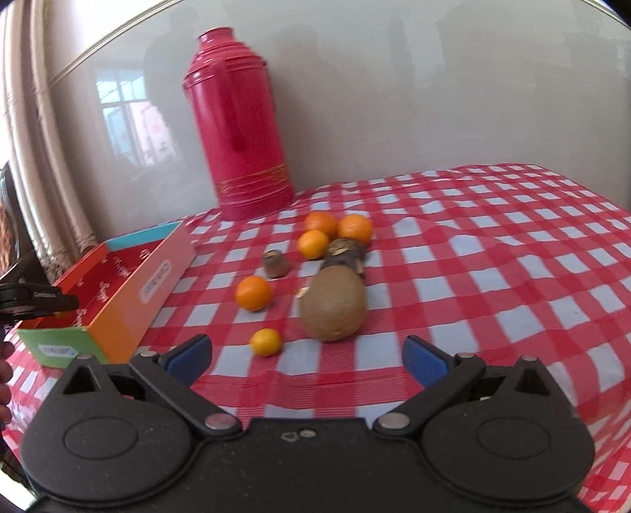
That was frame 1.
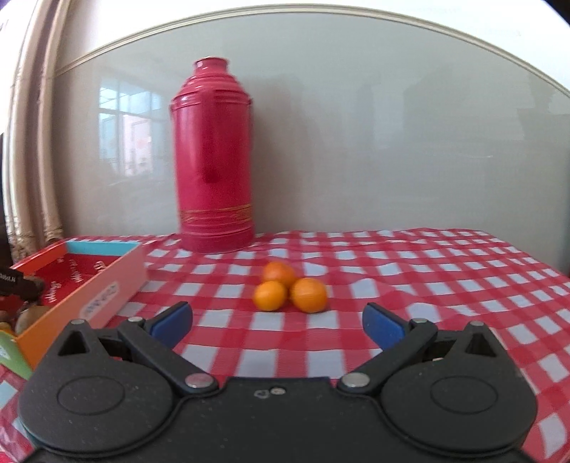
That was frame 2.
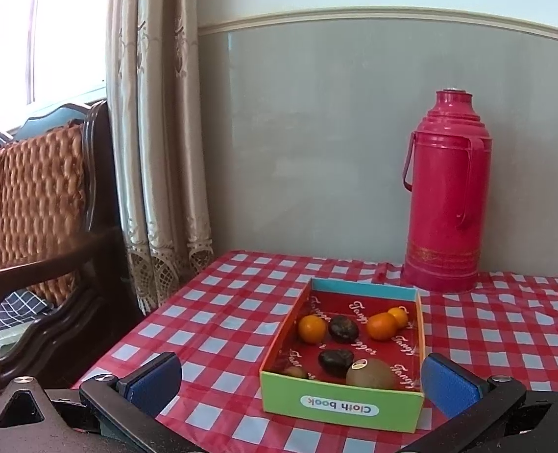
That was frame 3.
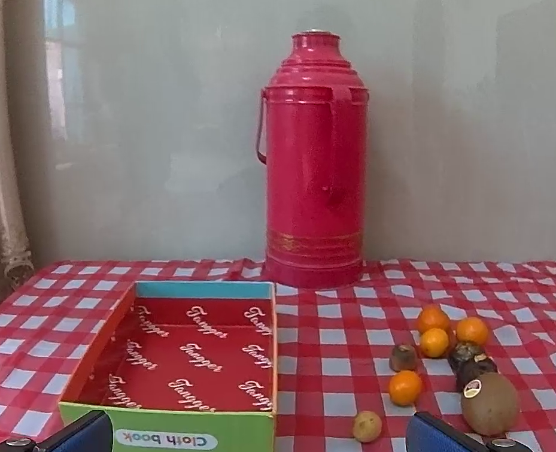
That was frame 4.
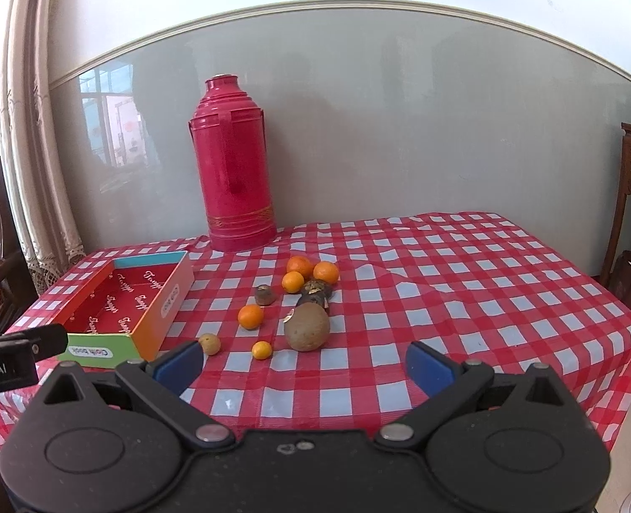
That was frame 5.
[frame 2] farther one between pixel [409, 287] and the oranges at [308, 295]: pixel [409, 287]
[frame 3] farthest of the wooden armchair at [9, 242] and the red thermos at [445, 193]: the wooden armchair
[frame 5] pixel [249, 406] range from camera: 10.8 in
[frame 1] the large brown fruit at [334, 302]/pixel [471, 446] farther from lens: the large brown fruit at [334, 302]
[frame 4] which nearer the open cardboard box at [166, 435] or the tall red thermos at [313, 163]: the open cardboard box
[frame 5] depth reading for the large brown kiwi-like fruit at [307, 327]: 13.1 in
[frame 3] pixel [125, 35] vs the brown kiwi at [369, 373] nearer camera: the brown kiwi at [369, 373]
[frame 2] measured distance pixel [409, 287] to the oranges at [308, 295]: 5.7 in
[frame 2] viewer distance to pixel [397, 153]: 20.8 in
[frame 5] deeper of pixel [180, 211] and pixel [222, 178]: pixel [180, 211]
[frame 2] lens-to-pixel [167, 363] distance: 2.4 in
